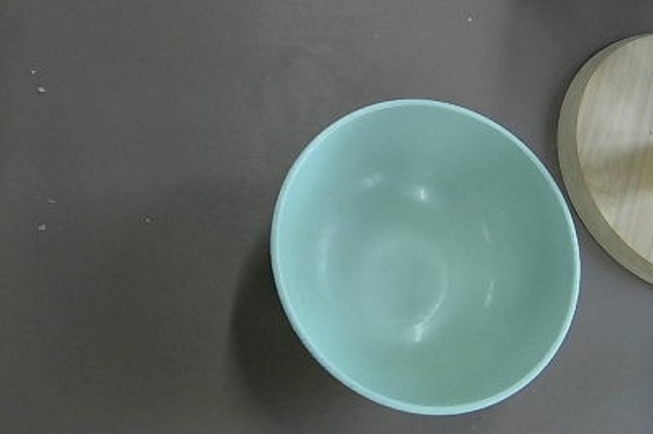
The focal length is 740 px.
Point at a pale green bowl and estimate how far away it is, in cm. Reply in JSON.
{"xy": [425, 257], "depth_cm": 35.7}
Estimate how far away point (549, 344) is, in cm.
31.0
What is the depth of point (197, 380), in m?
0.333
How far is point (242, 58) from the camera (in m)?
0.381
